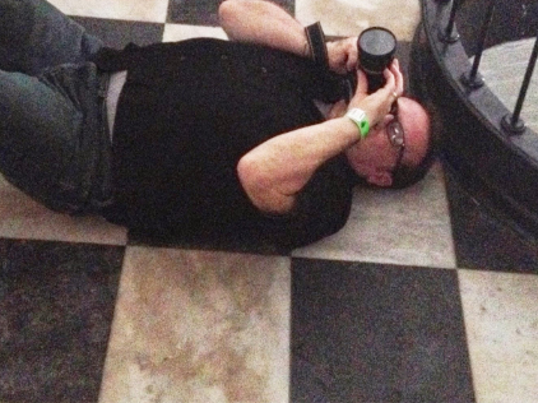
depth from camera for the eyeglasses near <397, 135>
102.7 in
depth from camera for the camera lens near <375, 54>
101.4 in
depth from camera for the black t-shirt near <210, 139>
100.5 in
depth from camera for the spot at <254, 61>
104.3 in
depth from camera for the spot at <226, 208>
100.6 in
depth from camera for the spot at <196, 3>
128.1 in
